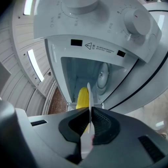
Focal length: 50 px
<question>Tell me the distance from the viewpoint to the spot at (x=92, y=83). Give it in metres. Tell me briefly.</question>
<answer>Relative to the camera, the spot at (x=92, y=83) sits at a depth of 0.441 m.</answer>
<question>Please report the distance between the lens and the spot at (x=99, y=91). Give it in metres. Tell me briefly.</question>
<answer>Measured from the camera, the spot at (x=99, y=91) is 0.314 m away.</answer>
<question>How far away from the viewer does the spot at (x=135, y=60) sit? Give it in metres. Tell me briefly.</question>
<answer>The estimated depth of the spot at (x=135, y=60) from the camera is 0.089 m.</answer>
